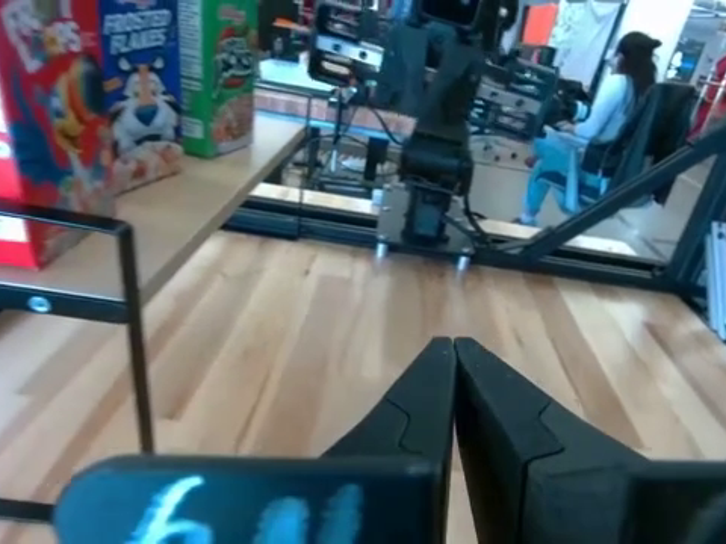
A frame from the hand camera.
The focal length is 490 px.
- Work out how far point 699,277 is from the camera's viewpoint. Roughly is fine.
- 0.62 meters or so.
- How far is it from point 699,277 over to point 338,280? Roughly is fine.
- Around 0.49 meters, point to point.
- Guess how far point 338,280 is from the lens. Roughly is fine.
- Somewhere near 0.56 meters.
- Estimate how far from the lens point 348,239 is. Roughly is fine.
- About 0.65 meters.
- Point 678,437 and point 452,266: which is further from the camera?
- It would be point 452,266.
